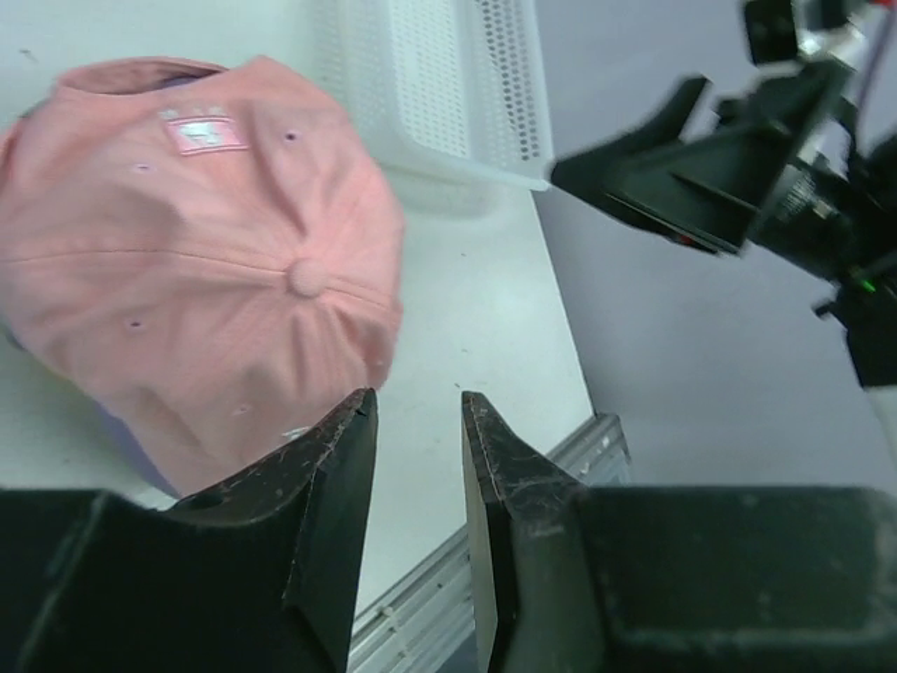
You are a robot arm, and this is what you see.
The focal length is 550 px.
Is the pink hat at pixel <201, 232> on the left or right of the gripper as seen in the photo? -> left
